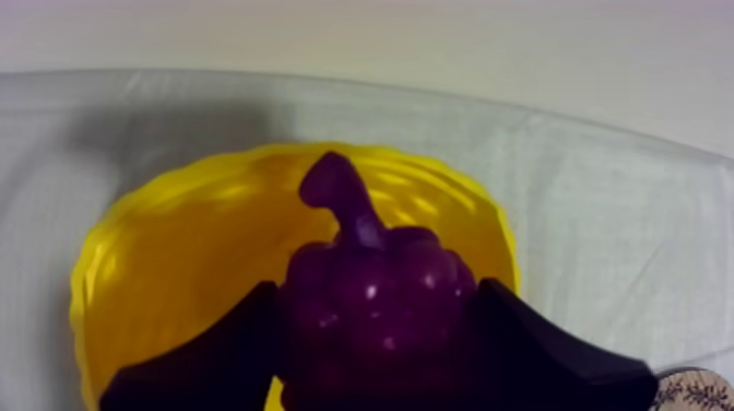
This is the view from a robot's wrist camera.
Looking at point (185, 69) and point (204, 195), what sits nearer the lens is point (204, 195).
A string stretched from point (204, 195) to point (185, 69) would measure sixteen centimetres.
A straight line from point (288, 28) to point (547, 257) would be twenty-five centimetres long.
